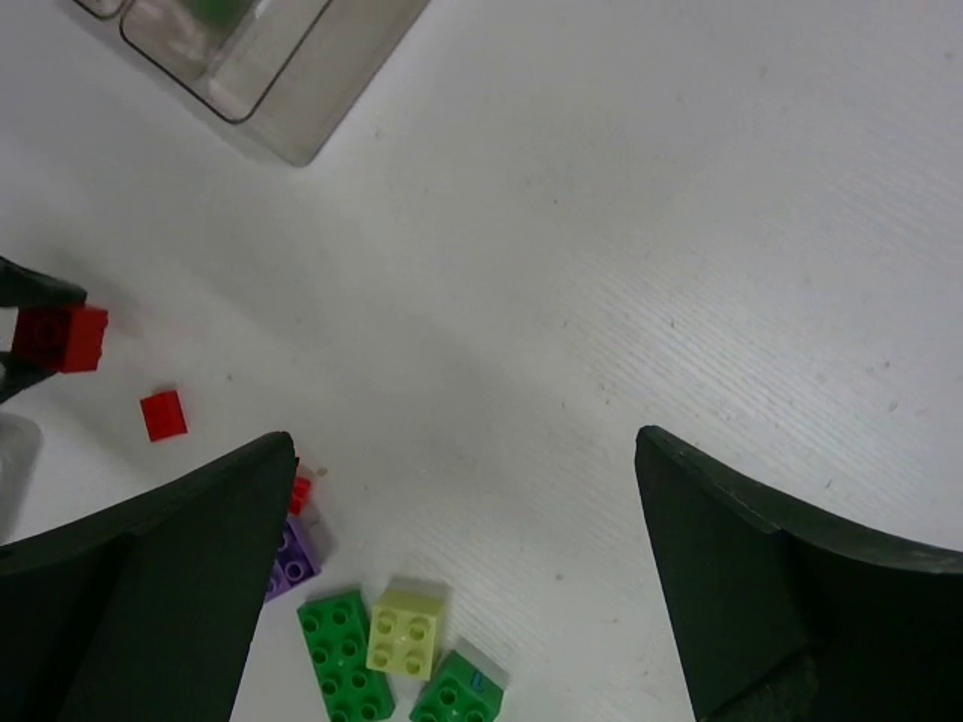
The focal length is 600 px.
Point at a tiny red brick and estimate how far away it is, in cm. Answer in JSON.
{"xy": [166, 421], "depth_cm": 31.0}
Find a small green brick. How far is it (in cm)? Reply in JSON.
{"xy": [355, 692], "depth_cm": 29.1}
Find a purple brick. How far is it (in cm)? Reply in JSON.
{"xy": [295, 560], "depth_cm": 28.4}
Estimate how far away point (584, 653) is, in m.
0.28
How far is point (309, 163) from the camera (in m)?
0.30
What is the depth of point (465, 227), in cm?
29.1
